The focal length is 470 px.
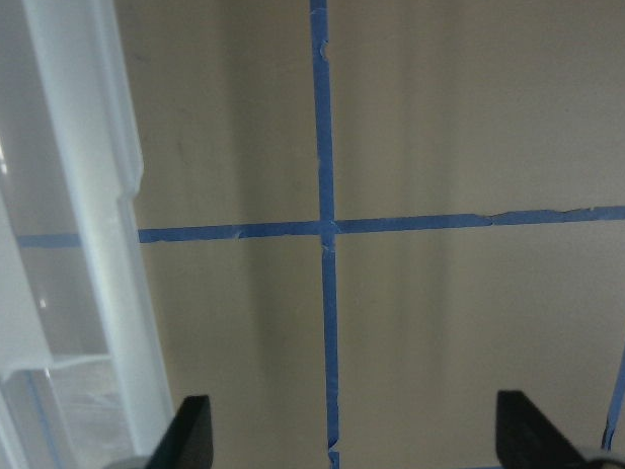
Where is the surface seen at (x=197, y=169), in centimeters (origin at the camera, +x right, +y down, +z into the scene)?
(-7.5, -4.2, 30.9)

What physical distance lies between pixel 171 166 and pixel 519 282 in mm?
261

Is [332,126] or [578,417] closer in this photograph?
[332,126]

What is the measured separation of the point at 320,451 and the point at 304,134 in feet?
0.88

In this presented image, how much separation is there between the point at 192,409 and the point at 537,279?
11.55 inches

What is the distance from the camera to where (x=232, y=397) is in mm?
378

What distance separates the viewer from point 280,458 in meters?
0.41

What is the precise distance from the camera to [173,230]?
32.4cm

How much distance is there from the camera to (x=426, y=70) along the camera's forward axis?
0.29m

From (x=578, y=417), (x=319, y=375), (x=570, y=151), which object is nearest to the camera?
(x=570, y=151)

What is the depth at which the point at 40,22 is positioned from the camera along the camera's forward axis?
0.894ft

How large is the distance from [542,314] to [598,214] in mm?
85

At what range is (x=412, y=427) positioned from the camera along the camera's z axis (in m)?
0.40

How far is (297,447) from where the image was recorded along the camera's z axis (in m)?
0.40

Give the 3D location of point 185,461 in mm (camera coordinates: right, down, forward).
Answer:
(-32, 57, 118)

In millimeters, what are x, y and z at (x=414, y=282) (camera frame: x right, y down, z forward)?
(75, 35, 345)

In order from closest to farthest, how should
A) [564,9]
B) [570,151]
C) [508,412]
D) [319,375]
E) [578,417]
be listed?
[508,412]
[564,9]
[570,151]
[319,375]
[578,417]

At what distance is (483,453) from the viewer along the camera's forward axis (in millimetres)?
411

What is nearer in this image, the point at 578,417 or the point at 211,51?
the point at 211,51

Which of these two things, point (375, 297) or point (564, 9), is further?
point (375, 297)

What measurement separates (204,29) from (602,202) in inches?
11.34

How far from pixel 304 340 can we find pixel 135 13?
0.25 m

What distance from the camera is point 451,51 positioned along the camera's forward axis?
0.29 meters
